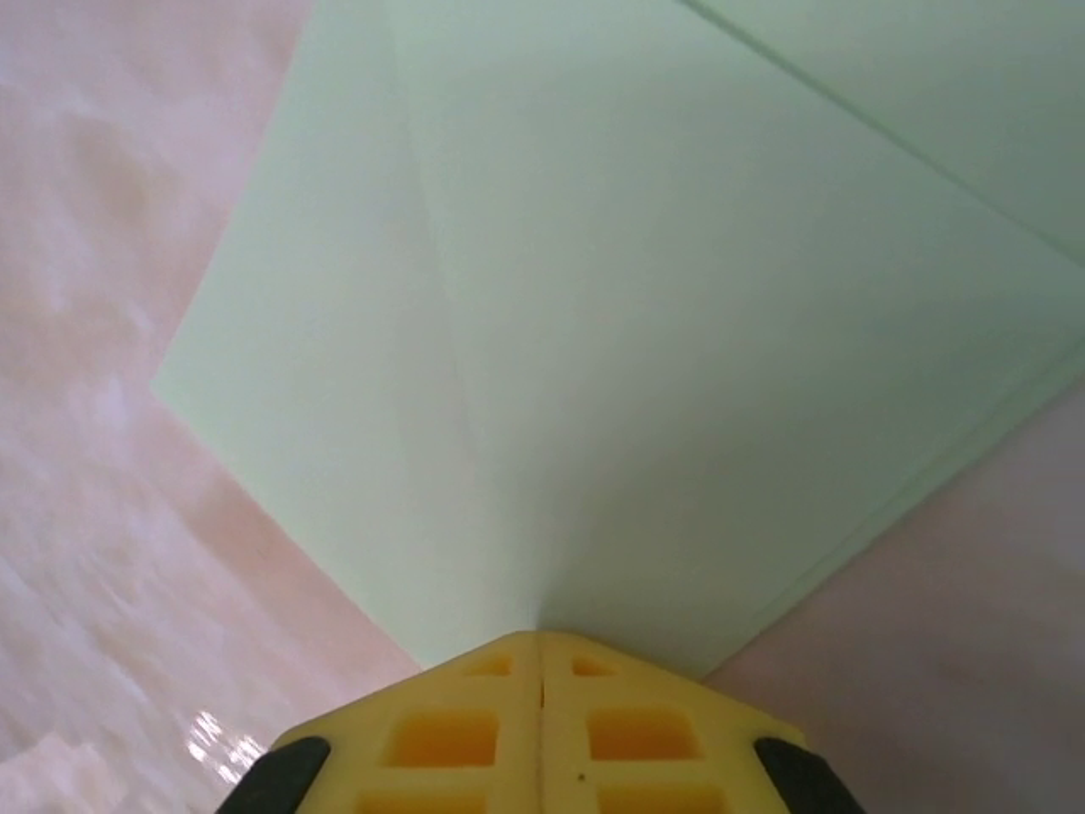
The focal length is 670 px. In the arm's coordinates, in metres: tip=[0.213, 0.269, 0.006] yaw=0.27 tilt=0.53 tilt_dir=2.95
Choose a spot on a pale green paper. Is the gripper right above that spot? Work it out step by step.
Pale green paper: at (582, 331)
Going straight down, the gripper lands at: (547, 666)
Gap right in the picture ≈ 0.006 m
Gap up in the picture ≈ 0.047 m
Picture right, in the arm's axes = (cos(yaw), sin(yaw)) = (cos(0.27), sin(0.27)) = (0.964, 0.267)
Picture up, in the arm's axes = (-sin(yaw), cos(yaw)) = (-0.267, 0.964)
Move = gap right · picture right + gap up · picture up = 0.006 · (0.964, 0.267) + 0.047 · (-0.267, 0.964) = (-0.007, 0.047) m
Goal = tip + move = (0.213, 0.269) + (-0.007, 0.047) = (0.206, 0.316) m
Length of the move = √((-0.007)² + 0.047²) = 0.048 m
Lined up (within 0.02 m)? 0.048 ≥ 0.02, so no
